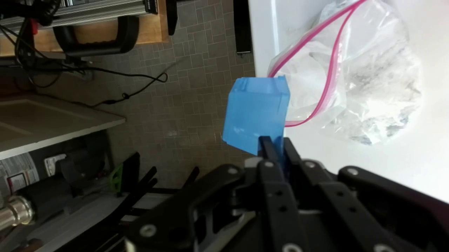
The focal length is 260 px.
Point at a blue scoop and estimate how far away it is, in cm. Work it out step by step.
Pixel: (258, 108)
Edges: (250, 153), (261, 77)
Apparent span = √((261 − 250)² + (153 − 77)²) = 77 px
Real span ≈ 5.2 cm
Distance = focal length × real span / apparent span = 260 × 5.2 / 77 = 17.6 cm
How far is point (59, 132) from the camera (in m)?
1.332
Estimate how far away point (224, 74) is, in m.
1.384
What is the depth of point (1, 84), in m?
1.869
